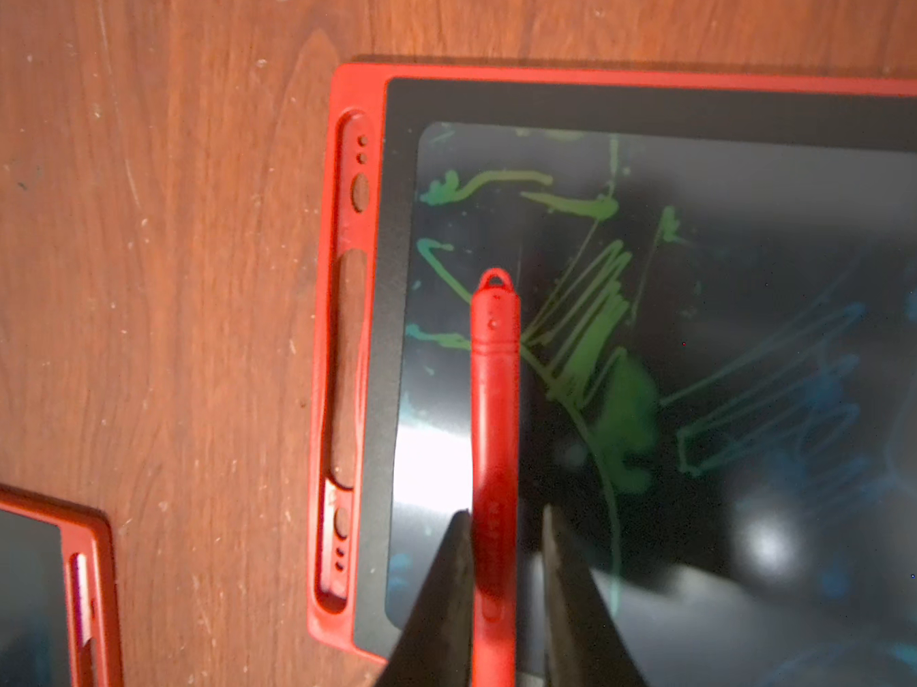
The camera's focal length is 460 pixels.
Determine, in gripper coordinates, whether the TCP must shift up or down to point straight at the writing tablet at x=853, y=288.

Up.

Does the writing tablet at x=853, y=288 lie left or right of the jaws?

Right.

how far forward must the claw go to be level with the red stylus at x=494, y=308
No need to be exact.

0.01 m.

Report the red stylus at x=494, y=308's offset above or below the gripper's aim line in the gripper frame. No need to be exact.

Up by 0.05 m.

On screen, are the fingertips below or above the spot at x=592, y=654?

Above.

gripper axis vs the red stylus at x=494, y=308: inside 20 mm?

No.

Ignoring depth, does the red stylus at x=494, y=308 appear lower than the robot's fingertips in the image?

No.

